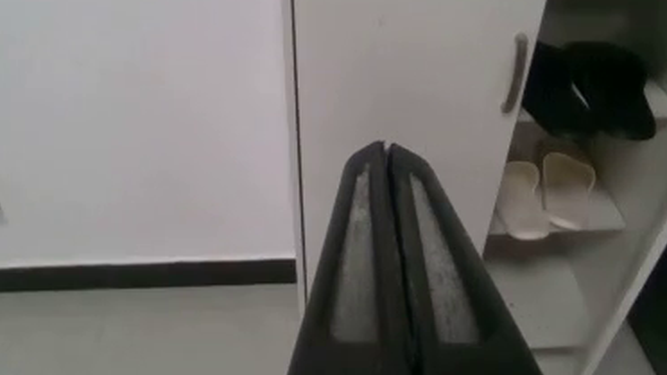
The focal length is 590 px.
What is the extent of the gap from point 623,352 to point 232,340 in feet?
2.83

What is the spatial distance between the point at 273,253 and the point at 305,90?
0.72 meters

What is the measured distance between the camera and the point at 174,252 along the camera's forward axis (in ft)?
4.36

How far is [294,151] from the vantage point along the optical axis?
0.73 m

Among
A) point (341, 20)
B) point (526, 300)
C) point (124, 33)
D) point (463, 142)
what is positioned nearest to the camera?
point (341, 20)

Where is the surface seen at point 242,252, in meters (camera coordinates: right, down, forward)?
(-0.207, 0.147, 1.340)

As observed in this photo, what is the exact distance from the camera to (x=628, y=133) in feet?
2.66

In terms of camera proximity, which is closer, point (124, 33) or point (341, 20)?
point (341, 20)

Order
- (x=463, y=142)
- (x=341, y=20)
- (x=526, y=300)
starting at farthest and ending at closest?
(x=526, y=300), (x=463, y=142), (x=341, y=20)

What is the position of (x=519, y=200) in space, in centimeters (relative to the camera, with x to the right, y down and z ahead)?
(33.1, 2.2, 104.3)

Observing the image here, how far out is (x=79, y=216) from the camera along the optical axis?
4.078ft

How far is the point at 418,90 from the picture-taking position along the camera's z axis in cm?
70.4

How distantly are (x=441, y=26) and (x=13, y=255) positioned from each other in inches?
44.03

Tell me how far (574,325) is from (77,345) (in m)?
1.05

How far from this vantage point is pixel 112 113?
1.08m

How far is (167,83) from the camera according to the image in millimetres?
1041

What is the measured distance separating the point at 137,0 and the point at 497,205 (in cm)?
69.3

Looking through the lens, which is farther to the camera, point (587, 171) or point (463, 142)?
point (587, 171)

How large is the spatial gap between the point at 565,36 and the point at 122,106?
0.80 metres

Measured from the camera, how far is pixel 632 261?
1.00 metres

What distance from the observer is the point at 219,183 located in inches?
47.25

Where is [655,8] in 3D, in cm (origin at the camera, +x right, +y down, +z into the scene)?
(50.8, -28.3, 91.5)

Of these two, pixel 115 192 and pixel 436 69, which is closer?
pixel 436 69
